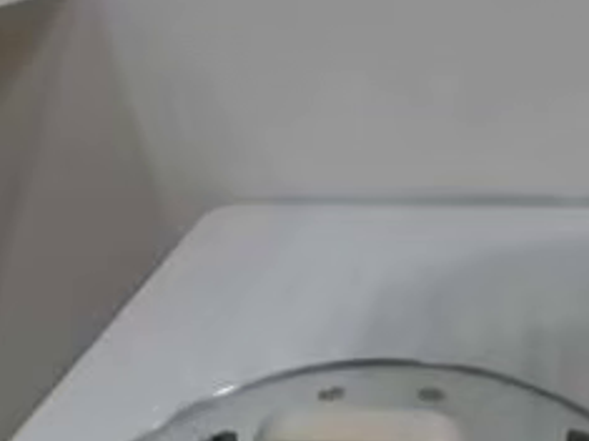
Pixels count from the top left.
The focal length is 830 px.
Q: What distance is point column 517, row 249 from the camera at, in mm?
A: Approx. 594 millimeters
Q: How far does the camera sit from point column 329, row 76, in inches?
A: Approx. 26.6 inches
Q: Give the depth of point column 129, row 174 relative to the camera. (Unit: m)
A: Approx. 0.753 meters
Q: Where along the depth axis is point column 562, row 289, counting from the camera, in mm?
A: Approx. 532 millimeters
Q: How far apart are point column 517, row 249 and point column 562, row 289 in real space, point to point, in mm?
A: Approx. 68 millimeters
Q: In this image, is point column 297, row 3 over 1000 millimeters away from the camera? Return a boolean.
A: False
